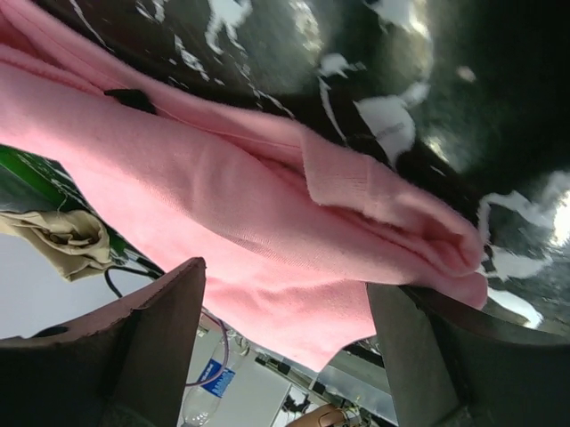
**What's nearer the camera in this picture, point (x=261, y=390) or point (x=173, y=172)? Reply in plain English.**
Looks like point (x=173, y=172).

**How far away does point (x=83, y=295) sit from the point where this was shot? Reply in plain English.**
About 756 millimeters from the camera.

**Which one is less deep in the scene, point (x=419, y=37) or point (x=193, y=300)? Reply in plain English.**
Point (x=419, y=37) is the nearer one.

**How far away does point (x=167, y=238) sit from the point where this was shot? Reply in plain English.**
It's about 211 millimeters away.

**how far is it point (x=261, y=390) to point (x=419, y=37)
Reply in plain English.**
They're about 2393 millimeters apart.

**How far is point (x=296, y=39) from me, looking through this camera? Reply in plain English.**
Roughly 80 millimeters from the viewpoint.

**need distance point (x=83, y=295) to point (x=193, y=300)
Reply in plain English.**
Just about 765 millimeters.

